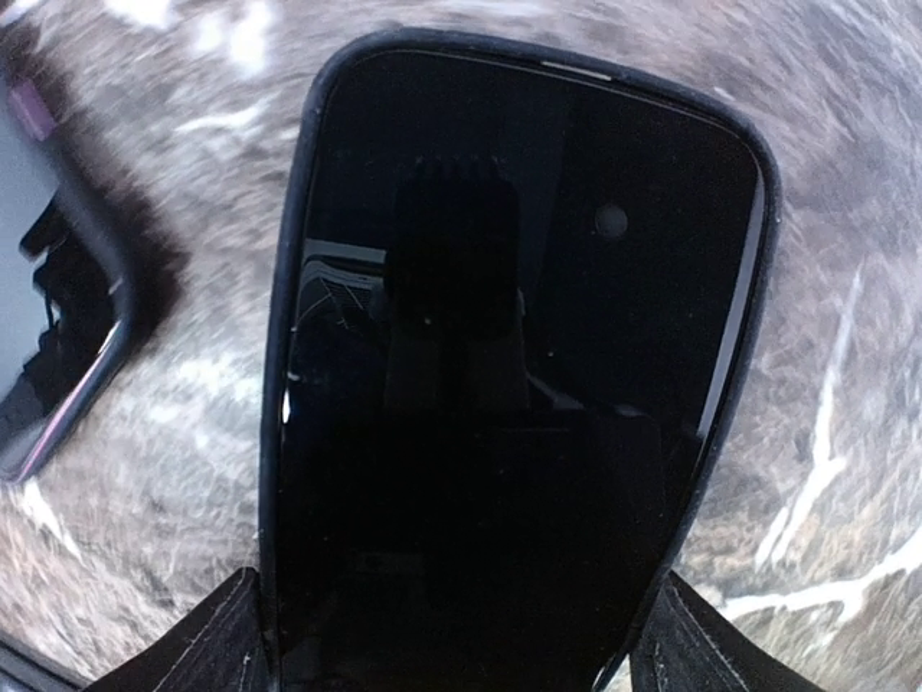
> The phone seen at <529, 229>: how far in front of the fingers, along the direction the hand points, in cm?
about 1.4 centimeters
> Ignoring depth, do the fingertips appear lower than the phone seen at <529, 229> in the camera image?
yes
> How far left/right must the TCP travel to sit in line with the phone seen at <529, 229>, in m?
right by 0.012 meters
